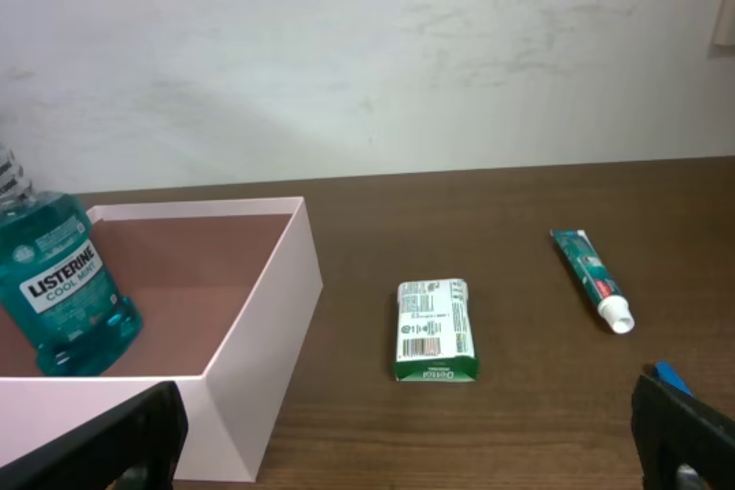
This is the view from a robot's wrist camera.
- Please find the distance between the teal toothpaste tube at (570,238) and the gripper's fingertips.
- 36.7 centimetres
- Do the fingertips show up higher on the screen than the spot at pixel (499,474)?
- yes
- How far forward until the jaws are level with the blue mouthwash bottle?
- 18.6 centimetres
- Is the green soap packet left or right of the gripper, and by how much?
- right: 2.4 centimetres
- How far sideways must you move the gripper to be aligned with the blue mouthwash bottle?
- left: 24.2 centimetres
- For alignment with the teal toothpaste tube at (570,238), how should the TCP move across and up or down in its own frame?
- right: 16.4 centimetres, down: 9.9 centimetres
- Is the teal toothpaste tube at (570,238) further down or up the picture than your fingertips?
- up
